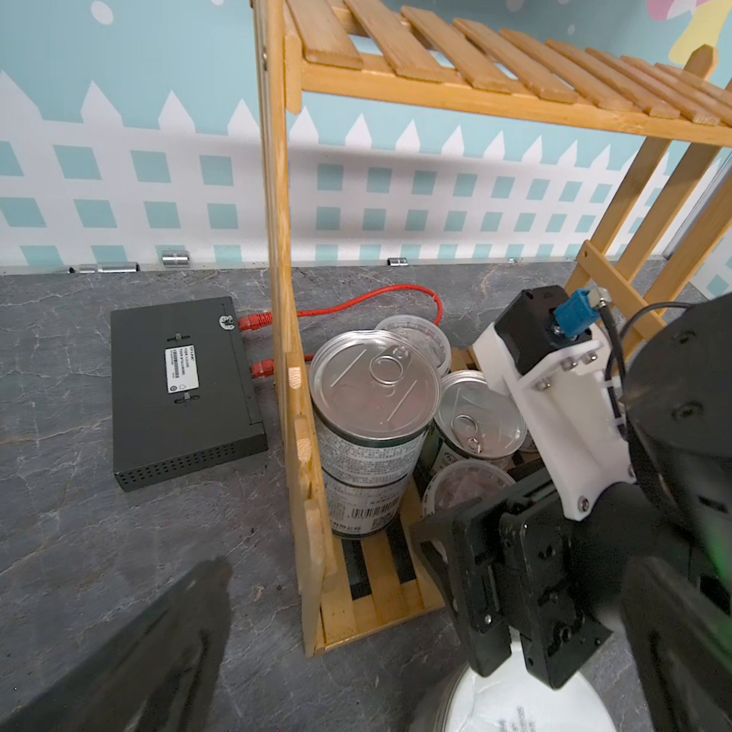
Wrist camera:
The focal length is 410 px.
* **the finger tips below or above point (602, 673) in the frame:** above
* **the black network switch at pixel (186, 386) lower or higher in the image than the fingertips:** higher
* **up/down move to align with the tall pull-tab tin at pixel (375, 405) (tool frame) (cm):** down: 3
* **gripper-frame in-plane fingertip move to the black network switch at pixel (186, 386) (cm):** left: 19; down: 8
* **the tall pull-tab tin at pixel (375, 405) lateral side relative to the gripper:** left
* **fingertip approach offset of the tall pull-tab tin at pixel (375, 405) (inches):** 5
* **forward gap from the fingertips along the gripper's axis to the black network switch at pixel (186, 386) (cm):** 22
